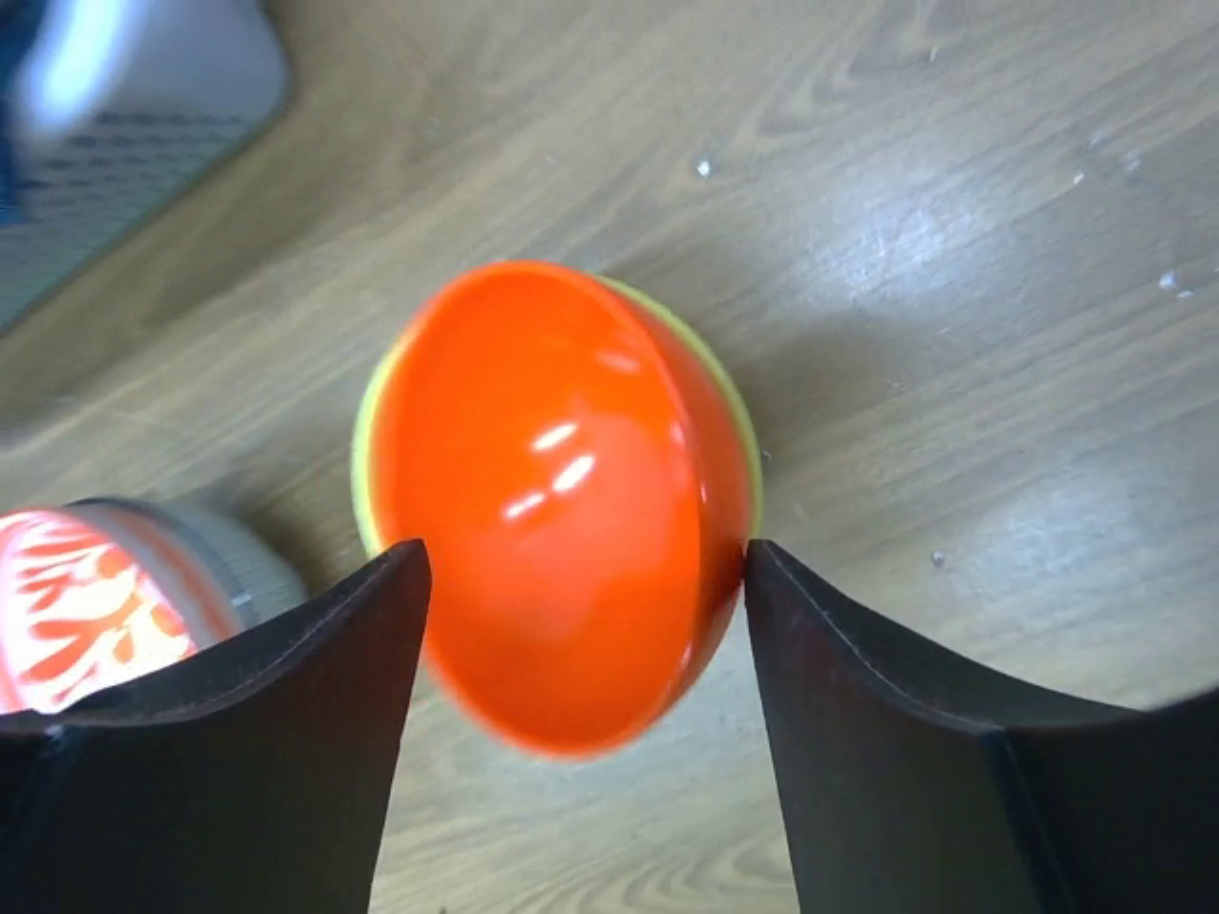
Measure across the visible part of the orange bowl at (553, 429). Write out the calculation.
Actual span ≈ 10.8 cm
Edges: (401, 342), (712, 653)
Span in the image = √((712 - 401)² + (653 - 342)²) = 440 px
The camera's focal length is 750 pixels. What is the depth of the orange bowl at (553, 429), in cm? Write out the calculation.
Distance from the camera = focal length × actual span / span in the image = 750 × 10.8 / 440 = 18.4 cm
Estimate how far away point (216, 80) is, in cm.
21.3
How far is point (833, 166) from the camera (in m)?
0.213
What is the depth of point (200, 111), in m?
0.219
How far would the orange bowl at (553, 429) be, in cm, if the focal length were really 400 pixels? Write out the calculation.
Distance from the camera = focal length × actual span / span in the image = 400 × 10.8 / 440 = 9.8 cm
